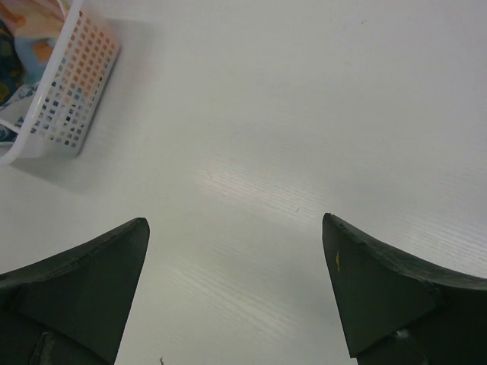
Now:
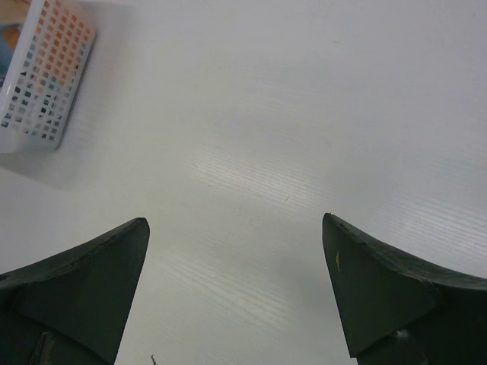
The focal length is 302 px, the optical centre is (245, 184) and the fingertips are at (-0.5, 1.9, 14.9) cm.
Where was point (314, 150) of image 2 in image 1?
[325, 164]
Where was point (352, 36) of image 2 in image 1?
[364, 58]
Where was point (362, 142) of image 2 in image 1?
[370, 158]
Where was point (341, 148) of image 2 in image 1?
[350, 163]
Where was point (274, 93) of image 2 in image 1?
[287, 109]
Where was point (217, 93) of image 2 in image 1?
[232, 107]
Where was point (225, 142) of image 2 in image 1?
[239, 154]
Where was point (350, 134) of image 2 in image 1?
[359, 150]
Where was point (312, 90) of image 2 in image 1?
[324, 108]
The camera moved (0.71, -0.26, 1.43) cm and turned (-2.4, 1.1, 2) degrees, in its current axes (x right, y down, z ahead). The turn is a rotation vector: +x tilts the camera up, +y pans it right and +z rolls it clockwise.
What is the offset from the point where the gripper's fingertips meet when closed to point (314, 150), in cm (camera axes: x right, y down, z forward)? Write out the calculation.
In image 1: (325, 164)
Lens distortion: small
Corrected for the turn = (325, 164) rotated by (2.4, -1.1, -2) degrees = (318, 149)
Disparity in x = 318 − 314 = 4 px, too small to triangulate
Estimated depth ≈ 29.0 cm
Right of the camera = (x − centre x) × depth ÷ focal length = (314 − 245) × 29.0 ÷ 302 = 6.6 cm
Down from the camera = (y − centre y) × depth ÷ focal length = (150 − 184) × 29.0 ÷ 302 = -3.3 cm
From the fingertips = (right, down, depth) − fingertips = (6.6, -3.3, 29.0) − (-0.5, 1.9, 14.9) = (7.1, -5.2, 14.1) cm
Between the fingers? no
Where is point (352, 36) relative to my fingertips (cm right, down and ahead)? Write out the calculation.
In image 1: (364, 58)
Lens distortion: small
Corrected for the turn = (364, 58) rotated by (2.4, -1.1, -2) degrees = (355, 40)
Disparity in y = 40 − 36 = 4 px, too small to triangulate
Estimated depth ≈ 29.3 cm
Right of the camera ≈ 10.6 cm
Down from the camera ≈ -14.5 cm
From the fingertips = (right, down, depth) − fingertips = (10.6, -14.5, 29.3) − (-0.5, 1.9, 14.9) = (11.1, -16.4, 14.4) cm
Between the fingers? no
